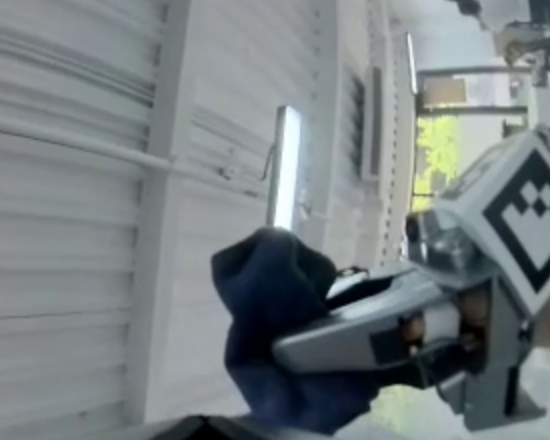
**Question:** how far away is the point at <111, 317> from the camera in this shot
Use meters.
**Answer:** approx. 1.225 meters

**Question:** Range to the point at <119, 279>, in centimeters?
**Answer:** approx. 126.4 centimeters

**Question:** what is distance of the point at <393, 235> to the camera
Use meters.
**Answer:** approx. 5.654 meters

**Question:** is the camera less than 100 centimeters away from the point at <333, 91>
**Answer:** no

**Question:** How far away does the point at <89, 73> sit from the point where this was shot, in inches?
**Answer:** approx. 43.5 inches

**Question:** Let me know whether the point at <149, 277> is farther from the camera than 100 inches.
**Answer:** no

